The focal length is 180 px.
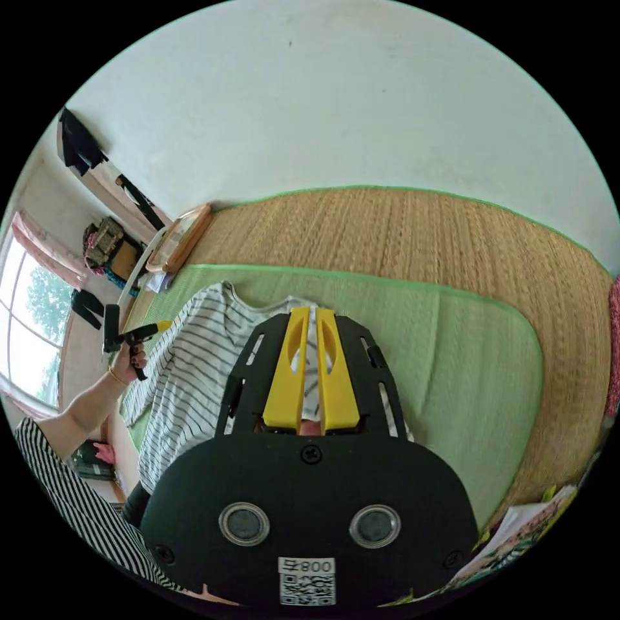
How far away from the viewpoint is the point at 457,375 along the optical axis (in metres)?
0.244

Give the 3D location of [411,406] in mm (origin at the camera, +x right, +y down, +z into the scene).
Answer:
(165, 150, 257)

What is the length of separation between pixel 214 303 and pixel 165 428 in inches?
16.86

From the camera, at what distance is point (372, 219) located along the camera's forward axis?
1.396ft

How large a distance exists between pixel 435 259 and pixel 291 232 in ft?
1.304

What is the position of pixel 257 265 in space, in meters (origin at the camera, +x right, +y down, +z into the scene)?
(-0.166, -0.151, 0.512)

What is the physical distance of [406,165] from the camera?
0.364m

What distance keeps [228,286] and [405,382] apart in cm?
49.7

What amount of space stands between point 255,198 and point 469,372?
92.9 cm

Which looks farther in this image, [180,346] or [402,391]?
[180,346]

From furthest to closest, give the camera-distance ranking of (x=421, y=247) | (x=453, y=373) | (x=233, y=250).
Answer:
(x=233, y=250), (x=421, y=247), (x=453, y=373)

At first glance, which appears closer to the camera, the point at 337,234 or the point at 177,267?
the point at 337,234

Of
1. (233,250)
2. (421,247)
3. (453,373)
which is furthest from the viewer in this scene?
(233,250)

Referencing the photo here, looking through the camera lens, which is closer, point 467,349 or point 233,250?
point 467,349

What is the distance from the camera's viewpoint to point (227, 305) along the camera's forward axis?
47.0cm

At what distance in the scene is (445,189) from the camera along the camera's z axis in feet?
1.207

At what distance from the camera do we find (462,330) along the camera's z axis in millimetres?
266

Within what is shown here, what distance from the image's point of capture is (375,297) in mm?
352

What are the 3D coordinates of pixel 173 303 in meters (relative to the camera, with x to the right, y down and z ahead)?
(-0.602, -0.058, 0.645)

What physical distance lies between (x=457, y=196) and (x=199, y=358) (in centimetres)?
87.3

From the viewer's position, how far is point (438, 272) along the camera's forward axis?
321 millimetres

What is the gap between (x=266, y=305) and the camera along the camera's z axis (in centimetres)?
44.2

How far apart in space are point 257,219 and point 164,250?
2.192ft
